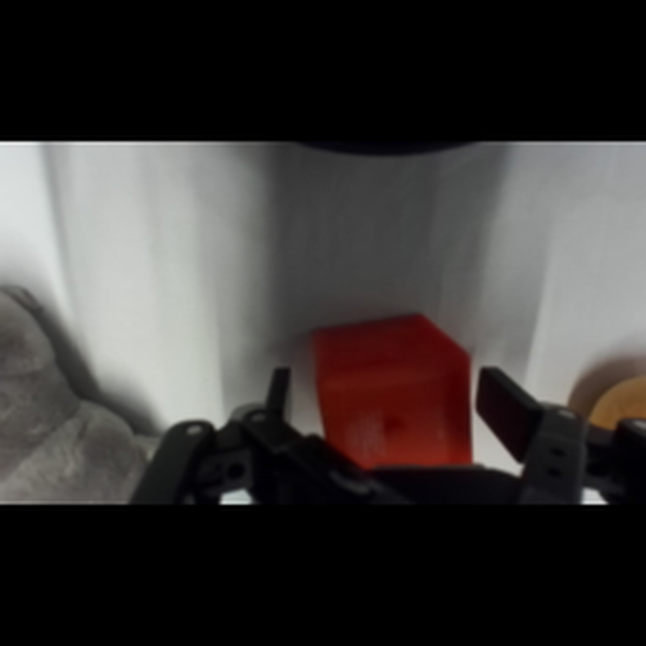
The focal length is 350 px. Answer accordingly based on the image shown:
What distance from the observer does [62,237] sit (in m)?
0.158

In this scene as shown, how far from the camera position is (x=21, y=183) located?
0.151m

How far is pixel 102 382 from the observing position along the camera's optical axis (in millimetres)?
179

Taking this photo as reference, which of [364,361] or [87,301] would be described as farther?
[87,301]

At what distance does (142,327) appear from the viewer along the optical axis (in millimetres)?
171

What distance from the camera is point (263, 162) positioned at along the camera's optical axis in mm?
151

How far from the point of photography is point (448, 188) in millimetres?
156

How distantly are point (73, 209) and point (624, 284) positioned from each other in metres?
0.260

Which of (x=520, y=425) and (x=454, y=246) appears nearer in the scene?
(x=520, y=425)

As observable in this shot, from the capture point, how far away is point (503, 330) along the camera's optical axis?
6.92 inches

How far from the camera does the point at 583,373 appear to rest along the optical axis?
0.184 metres

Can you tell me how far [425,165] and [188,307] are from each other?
4.99 inches

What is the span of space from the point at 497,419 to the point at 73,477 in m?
0.170

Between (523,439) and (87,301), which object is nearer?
(523,439)

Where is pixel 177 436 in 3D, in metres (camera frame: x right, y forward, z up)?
(-0.041, 0.098, -0.031)

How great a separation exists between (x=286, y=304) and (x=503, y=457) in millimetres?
150

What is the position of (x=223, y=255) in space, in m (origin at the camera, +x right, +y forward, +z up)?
(-0.047, 0.162, 0.034)
